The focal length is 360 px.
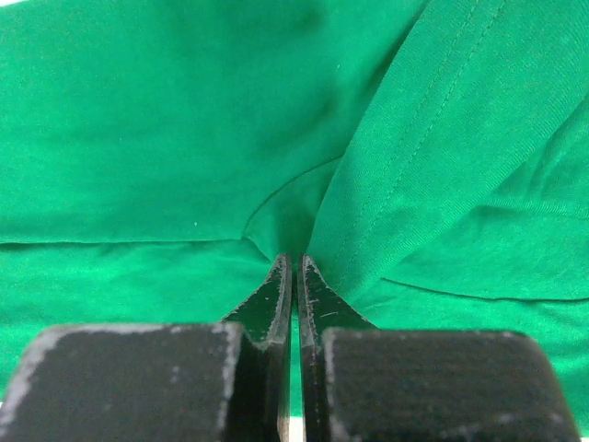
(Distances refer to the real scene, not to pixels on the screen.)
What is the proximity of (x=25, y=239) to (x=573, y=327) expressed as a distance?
0.293 metres

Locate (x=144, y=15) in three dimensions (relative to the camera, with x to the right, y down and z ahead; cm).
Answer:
(-6.4, -8.7, 15.5)

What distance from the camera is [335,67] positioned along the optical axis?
0.472ft

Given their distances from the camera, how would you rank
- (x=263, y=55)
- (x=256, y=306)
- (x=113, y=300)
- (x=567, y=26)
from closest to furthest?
(x=256, y=306)
(x=567, y=26)
(x=263, y=55)
(x=113, y=300)

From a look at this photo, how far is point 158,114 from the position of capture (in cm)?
17.3

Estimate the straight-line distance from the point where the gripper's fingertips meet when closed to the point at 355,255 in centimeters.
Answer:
2.8

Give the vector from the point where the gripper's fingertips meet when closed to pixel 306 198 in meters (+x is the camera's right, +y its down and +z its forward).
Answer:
(0.006, -0.026, 0.011)

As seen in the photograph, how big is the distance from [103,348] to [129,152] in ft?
0.554

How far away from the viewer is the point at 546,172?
0.137 metres

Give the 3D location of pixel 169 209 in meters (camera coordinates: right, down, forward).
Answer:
(-0.064, -0.005, 0.186)

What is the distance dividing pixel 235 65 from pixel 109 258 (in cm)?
12.9

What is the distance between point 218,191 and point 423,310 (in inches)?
4.57

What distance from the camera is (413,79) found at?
0.129m

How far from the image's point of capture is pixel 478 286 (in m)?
0.165

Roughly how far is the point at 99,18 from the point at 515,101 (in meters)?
0.171

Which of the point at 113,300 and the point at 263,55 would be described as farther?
the point at 113,300

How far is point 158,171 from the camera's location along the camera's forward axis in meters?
0.182

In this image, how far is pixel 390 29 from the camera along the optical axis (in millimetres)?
130

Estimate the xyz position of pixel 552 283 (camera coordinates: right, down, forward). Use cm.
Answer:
(11.5, 2.9, 15.8)

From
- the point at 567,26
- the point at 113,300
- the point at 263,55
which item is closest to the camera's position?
the point at 567,26

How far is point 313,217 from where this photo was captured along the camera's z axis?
160 millimetres

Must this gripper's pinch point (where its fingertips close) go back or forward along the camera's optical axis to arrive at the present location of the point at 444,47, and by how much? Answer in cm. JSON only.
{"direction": "back", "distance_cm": 2.7}

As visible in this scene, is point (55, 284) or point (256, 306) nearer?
point (256, 306)

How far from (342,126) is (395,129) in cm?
2.3

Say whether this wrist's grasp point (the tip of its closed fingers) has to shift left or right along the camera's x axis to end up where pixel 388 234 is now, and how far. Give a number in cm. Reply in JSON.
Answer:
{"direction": "right", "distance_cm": 4.0}

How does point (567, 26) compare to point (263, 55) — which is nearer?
point (567, 26)

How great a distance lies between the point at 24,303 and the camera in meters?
0.232
